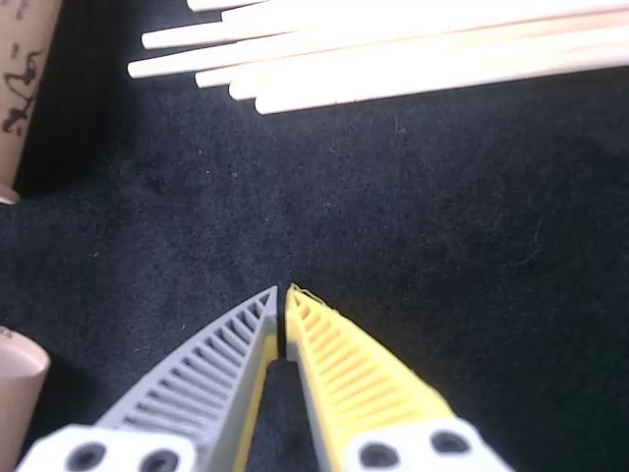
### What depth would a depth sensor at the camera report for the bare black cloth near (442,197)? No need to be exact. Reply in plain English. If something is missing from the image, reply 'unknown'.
It's roughly 13 centimeters from the lens.

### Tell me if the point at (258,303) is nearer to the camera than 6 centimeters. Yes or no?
no

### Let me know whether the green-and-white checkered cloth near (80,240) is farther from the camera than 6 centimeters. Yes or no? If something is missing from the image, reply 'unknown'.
unknown

